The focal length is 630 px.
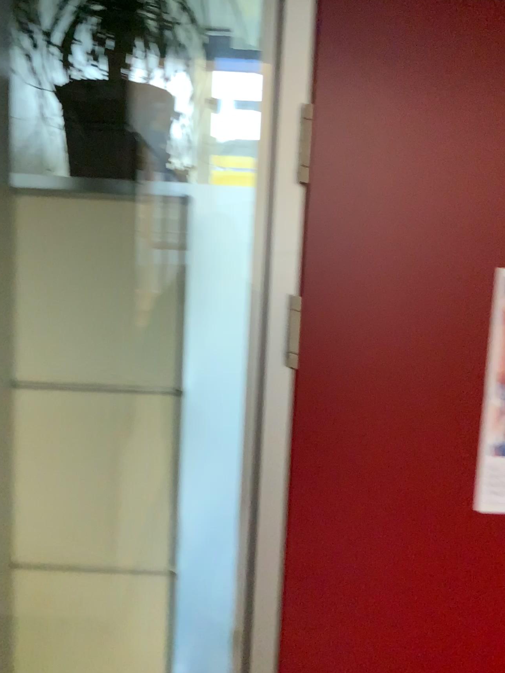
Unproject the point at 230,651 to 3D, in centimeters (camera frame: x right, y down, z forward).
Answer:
(-4, 58, 117)

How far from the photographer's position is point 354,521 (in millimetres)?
1087

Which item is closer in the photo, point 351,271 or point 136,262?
point 351,271

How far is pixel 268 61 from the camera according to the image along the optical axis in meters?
1.00

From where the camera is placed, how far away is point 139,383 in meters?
1.16

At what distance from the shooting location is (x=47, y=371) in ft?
3.78

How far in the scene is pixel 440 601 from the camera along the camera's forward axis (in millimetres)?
1103

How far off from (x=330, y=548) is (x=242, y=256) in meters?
0.53

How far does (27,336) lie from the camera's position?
114 centimetres

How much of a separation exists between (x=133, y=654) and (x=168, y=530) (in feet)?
0.86

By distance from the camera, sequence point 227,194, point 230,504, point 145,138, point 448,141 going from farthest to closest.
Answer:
point 145,138
point 230,504
point 227,194
point 448,141

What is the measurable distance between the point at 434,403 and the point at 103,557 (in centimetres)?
68

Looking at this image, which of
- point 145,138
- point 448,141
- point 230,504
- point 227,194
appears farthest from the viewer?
point 145,138

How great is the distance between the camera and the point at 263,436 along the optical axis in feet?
3.56

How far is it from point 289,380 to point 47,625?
0.69 metres

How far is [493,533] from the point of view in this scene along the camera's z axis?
1091mm

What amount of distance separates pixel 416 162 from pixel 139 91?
579 mm

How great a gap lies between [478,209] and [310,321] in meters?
0.33

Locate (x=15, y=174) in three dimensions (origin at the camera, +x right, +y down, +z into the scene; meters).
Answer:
(-0.43, -0.30, 1.13)

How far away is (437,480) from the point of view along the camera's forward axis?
1081 millimetres

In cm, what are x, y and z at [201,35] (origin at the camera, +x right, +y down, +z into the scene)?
(-11, -62, 127)

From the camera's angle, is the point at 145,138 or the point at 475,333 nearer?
the point at 475,333

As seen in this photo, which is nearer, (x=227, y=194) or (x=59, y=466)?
(x=227, y=194)
